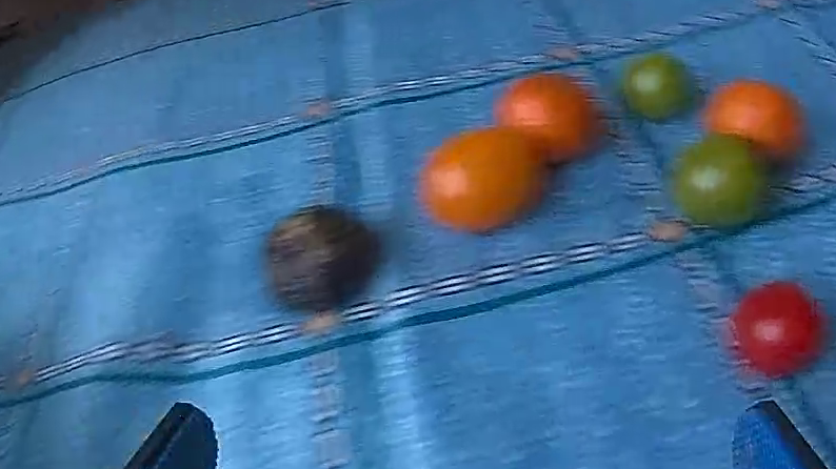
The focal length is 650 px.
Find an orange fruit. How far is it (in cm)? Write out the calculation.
Location: (484, 179)
Edge pixels: (420, 200), (542, 159)
Apparent size = √((542 - 420)² + (200 - 159)²) = 129 px
Physical size ≈ 4.5 cm
Depth = focal length · physical size / apparent size = 650 · 4.5 / 129 = 22.7 cm
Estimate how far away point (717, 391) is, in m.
0.176
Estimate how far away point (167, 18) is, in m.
0.418
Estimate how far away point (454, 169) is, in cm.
21.9
